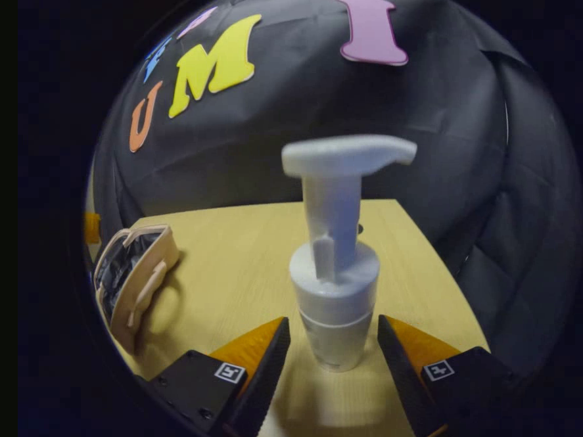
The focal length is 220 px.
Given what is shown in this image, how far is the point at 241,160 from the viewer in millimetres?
622

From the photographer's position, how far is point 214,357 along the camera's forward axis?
85mm

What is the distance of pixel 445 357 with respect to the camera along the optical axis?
2.49 inches

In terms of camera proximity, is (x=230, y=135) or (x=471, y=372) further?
(x=230, y=135)

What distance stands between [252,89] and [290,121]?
6.61 inches

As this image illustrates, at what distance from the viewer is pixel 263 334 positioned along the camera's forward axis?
115mm

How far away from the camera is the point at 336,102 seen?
1.649 feet

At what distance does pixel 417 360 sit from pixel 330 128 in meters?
0.60

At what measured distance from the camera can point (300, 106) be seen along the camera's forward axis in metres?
0.52

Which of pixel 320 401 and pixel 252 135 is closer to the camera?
pixel 320 401

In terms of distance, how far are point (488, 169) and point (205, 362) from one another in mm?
833

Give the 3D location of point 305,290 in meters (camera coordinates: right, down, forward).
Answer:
(0.006, 0.039, 0.098)

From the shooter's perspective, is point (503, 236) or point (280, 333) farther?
point (503, 236)

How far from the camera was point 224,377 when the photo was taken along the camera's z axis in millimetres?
63

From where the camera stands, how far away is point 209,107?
0.55 meters

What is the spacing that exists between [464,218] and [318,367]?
0.73 meters

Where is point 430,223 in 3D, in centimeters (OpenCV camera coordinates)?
(46.0, 0.5, 61.9)
